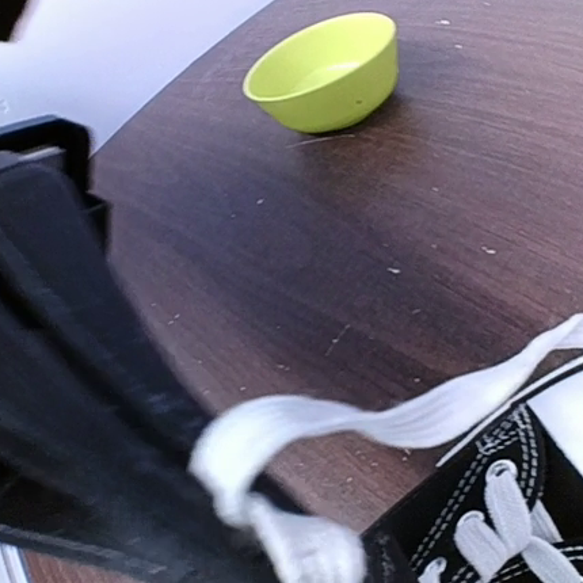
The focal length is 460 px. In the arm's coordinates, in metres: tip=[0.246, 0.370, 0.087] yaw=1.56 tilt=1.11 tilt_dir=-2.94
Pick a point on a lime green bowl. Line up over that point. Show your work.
Lime green bowl: pixel (322, 61)
Going straight down, the gripper lands at: (341, 550)
Gap right in the image ≈ -0.024 m
Gap up in the image ≈ 0.338 m
Image right, in the arm's axes = (cos(yaw), sin(yaw)) = (cos(1.56), sin(1.56)) = (0.011, 1.000)
Image up, in the arm's axes = (-sin(yaw), cos(yaw)) = (-1.000, 0.011)
Move = gap right × image right + gap up × image up = -0.024 × (0.011, 1.000) + 0.338 × (-1.000, 0.011) = (-0.338, -0.020) m
Goal = tip + move = (0.246, 0.370) + (-0.338, -0.020) = (-0.092, 0.350) m
Length of the move = √((-0.338)² + (-0.020)²) = 0.339 m
Lined up already (within 0.02 m)? 0.339 ≥ 0.02, so no
